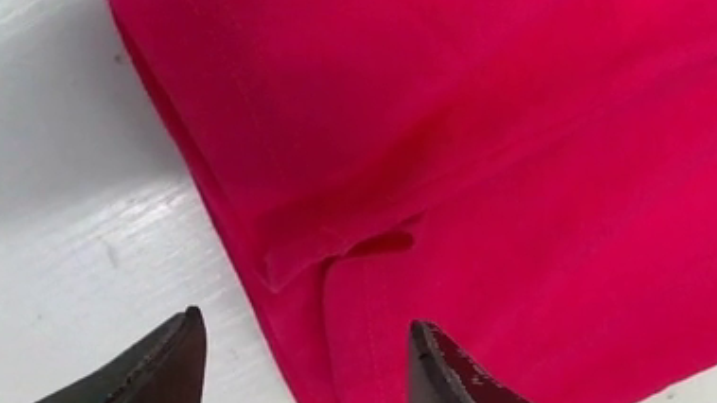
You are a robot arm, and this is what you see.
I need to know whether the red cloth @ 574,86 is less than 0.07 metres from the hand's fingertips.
nope

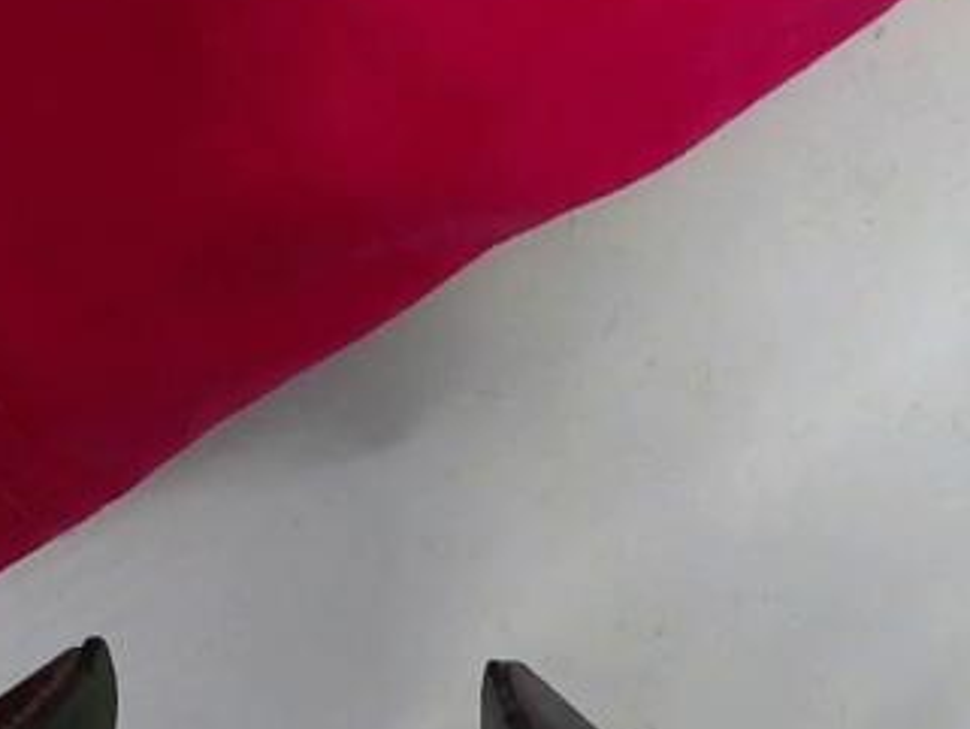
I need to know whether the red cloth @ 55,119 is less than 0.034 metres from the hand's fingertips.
nope

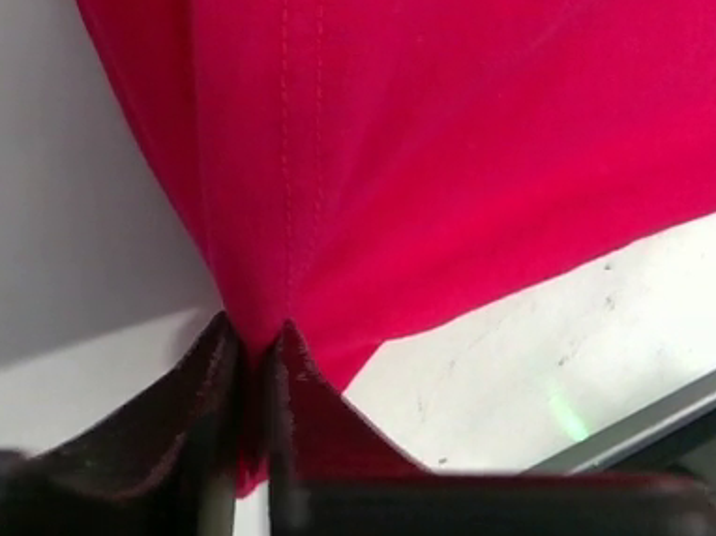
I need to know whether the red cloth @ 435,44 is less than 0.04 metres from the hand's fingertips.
nope

